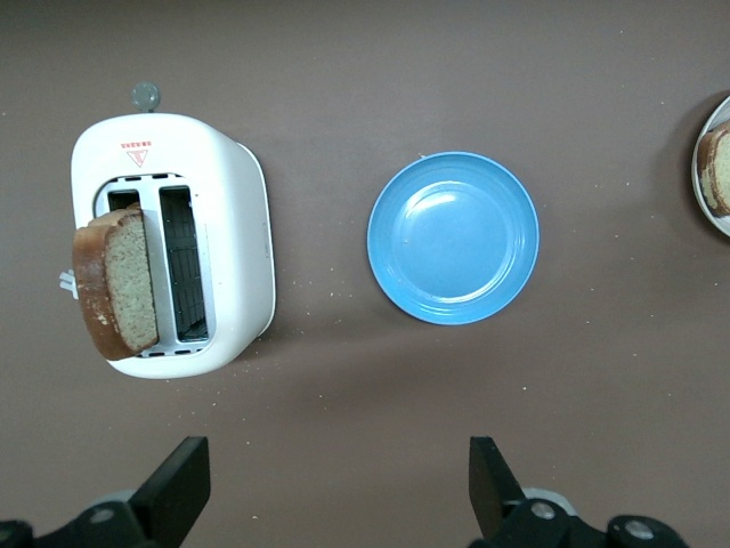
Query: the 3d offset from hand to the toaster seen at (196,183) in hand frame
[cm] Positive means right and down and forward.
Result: [-13.0, -12.3, +20.5]
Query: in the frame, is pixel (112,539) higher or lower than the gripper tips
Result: lower
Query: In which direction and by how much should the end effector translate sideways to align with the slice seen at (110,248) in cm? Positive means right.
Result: -16.8
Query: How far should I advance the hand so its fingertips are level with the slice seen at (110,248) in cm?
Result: 14.3
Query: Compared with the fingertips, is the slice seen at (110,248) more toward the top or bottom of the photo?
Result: top
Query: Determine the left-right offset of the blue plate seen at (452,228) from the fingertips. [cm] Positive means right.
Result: +10.8
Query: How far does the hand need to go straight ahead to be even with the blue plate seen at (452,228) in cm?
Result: 36.9
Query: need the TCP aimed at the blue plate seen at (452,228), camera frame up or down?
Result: up
